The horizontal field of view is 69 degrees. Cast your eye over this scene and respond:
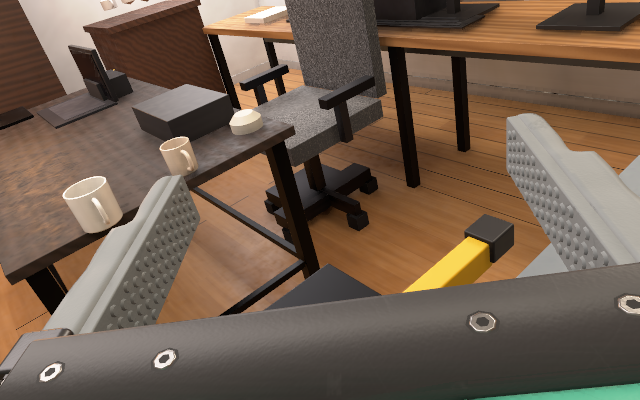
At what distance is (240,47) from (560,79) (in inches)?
117.89

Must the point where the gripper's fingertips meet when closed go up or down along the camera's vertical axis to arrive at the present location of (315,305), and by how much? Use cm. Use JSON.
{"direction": "down", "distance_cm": 2.8}

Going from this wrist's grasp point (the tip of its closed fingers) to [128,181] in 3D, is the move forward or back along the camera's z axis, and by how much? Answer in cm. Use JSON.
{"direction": "forward", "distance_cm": 115.4}

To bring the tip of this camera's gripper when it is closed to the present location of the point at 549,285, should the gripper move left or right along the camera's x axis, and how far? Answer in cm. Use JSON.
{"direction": "right", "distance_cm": 2.8}

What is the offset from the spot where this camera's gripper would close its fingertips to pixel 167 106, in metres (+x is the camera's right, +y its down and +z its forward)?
(-0.508, -0.297, 1.376)

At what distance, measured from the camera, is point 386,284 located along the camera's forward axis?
1.817m

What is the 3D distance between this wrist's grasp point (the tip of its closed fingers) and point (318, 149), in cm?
171.3

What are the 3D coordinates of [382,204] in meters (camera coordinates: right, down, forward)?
(0.305, 0.022, 2.290)

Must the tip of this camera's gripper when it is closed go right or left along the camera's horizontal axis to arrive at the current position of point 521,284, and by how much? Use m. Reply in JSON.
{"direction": "right", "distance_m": 0.024}

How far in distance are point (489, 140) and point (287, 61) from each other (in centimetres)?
265.2

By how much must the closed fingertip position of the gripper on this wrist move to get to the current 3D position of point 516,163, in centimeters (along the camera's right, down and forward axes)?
(5.4, -0.1, -1.7)

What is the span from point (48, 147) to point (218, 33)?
163.1 centimetres

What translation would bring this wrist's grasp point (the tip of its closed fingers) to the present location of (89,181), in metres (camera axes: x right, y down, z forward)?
(-0.564, -0.035, 0.969)

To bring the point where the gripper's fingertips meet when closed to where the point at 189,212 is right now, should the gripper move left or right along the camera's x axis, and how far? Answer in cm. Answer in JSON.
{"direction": "left", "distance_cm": 5.4}

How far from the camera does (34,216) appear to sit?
4.123 feet

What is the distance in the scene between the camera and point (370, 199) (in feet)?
7.715

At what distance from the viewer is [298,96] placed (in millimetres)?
2275

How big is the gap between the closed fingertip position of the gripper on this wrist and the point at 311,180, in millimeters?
2099

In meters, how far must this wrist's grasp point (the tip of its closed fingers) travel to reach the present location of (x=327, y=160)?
2.662

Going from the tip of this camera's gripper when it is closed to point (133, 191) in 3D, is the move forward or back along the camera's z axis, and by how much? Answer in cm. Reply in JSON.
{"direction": "forward", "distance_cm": 109.1}
